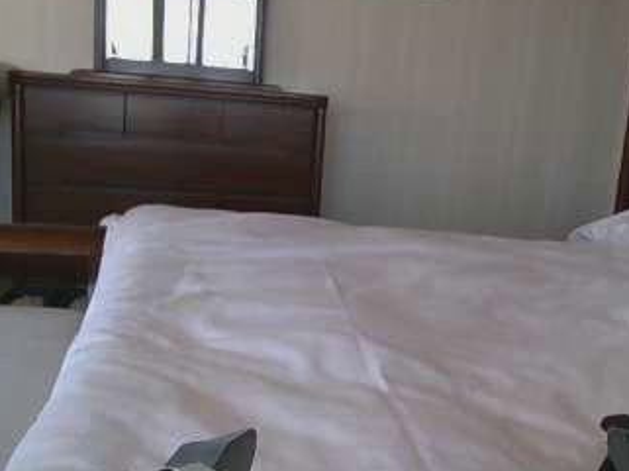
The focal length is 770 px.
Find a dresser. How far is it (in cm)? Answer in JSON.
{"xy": [106, 144], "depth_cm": 281.6}
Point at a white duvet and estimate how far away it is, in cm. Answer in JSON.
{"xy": [412, 369], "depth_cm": 76.2}
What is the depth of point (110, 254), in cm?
131.4
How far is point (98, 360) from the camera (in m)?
0.75
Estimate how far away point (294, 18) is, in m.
3.33
